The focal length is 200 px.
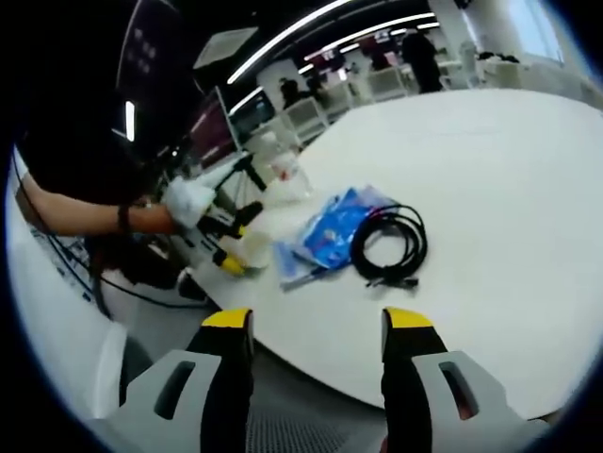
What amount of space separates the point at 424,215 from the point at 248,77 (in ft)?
15.547

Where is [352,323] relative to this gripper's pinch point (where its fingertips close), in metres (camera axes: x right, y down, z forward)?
(0.036, 0.060, 0.075)

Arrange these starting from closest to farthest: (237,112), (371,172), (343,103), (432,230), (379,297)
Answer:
(379,297), (432,230), (371,172), (343,103), (237,112)

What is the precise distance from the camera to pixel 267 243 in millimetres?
381

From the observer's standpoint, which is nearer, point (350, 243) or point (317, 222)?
point (350, 243)

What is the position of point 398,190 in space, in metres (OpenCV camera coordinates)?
(0.158, -0.056, 0.336)

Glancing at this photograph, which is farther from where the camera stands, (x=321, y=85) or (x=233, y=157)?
(x=321, y=85)

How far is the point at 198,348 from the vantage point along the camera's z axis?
0.062 meters

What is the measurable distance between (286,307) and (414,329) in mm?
223

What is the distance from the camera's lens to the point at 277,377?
183mm

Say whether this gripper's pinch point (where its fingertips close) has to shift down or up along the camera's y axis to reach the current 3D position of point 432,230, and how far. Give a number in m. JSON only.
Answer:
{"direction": "up", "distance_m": 0.042}

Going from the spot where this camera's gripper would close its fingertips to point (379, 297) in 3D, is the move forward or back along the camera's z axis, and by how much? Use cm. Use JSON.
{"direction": "forward", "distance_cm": 8.3}

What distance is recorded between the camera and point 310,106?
233.2cm

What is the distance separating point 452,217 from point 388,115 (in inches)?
25.48

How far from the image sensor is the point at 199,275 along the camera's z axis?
0.459 meters

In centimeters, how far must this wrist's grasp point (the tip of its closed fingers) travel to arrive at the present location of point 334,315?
11.2

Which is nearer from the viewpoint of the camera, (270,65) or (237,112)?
(270,65)

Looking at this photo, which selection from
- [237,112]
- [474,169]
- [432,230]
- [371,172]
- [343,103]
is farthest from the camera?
[237,112]

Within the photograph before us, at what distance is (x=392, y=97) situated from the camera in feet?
6.528

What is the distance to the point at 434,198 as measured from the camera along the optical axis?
276 millimetres

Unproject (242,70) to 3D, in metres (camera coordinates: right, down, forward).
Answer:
(-1.505, -3.325, 3.314)

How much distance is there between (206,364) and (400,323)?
84 millimetres

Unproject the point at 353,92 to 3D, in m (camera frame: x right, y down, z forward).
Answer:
(0.710, -2.124, 2.760)

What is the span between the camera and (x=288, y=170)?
1.416ft

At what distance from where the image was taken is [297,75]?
10.689 feet

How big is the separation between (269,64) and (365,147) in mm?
4155

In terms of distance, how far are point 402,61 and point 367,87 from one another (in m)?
0.720
